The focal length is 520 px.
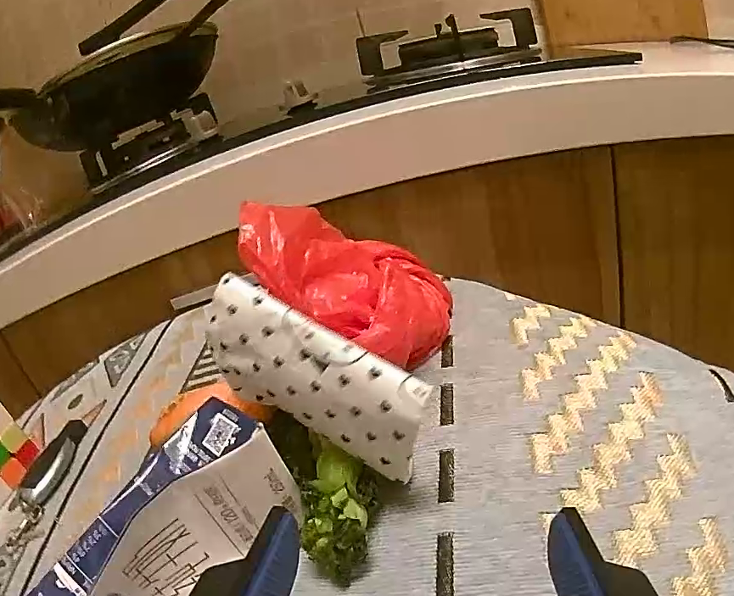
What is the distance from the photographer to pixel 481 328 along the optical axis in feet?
0.85

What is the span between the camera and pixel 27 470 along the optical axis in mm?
280

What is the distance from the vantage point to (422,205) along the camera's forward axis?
1.263ft

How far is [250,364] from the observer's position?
172 mm

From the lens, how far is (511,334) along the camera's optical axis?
0.816 feet

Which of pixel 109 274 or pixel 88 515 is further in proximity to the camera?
pixel 109 274

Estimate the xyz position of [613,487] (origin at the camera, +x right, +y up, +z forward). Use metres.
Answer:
(0.085, -0.064, 0.157)

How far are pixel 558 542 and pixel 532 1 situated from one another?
92.5 cm

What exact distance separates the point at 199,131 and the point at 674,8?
32.29 inches

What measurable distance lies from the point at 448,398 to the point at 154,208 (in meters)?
0.28

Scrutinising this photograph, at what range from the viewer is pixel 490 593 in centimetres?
13.8

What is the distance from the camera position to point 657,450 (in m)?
0.17

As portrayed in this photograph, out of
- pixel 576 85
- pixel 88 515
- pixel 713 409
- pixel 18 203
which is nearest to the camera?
pixel 713 409

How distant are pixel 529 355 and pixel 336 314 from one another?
9.1 cm

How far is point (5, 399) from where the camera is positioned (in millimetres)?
486

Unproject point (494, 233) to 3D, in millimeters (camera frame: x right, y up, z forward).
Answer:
(96, 51, 393)

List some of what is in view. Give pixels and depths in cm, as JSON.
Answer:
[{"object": "spotted white box", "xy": [310, 369], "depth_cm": 16.4}, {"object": "crumpled red plastic bag", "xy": [352, 284], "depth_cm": 22.2}, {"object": "wok", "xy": [123, 73], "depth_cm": 52.5}, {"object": "kitchen counter", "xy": [515, 105], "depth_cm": 33.4}]

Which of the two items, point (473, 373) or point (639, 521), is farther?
point (473, 373)
